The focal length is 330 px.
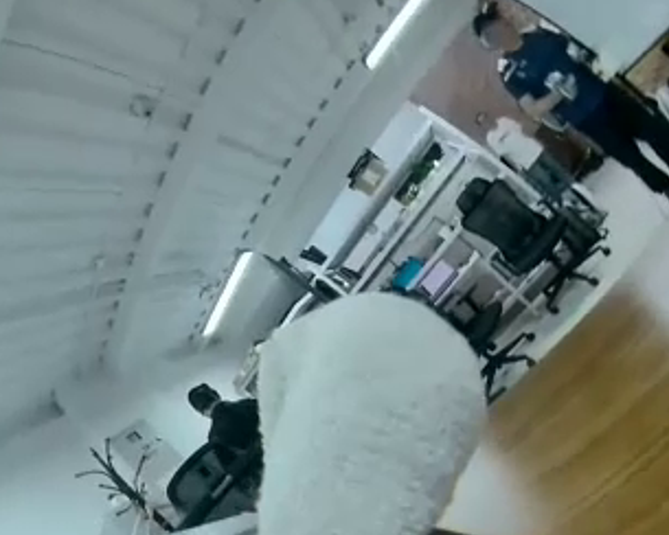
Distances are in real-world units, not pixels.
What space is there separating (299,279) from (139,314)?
7.394 ft

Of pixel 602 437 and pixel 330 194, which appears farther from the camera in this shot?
pixel 330 194

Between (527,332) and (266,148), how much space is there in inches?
114.55

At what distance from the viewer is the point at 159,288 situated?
2922mm

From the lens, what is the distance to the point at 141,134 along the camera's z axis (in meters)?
2.027

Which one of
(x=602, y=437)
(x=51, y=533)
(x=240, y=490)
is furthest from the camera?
(x=51, y=533)

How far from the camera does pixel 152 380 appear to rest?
325.2 centimetres

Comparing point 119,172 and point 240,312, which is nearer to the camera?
point 119,172

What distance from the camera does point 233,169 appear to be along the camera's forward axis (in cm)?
308.1

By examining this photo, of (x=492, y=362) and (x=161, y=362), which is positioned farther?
(x=161, y=362)

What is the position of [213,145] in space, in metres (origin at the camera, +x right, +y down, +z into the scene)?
(-0.975, -1.032, 2.680)

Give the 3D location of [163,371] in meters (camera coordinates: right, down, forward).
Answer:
(-2.025, 1.154, 3.477)

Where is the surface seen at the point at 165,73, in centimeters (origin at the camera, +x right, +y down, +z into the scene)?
(-102.2, -125.9, 189.6)

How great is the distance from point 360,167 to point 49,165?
2.668m

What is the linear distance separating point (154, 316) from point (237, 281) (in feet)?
3.304

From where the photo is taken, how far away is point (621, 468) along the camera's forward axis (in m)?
0.200

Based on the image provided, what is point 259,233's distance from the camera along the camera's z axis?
13.421 ft

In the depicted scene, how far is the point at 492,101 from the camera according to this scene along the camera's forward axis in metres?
5.096

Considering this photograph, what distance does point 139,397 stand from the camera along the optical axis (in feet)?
9.611

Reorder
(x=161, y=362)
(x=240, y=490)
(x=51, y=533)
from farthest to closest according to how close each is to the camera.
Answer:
(x=161, y=362)
(x=51, y=533)
(x=240, y=490)

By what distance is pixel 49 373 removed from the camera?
2302mm

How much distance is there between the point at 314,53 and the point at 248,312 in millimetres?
3270

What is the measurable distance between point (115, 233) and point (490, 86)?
5.472m
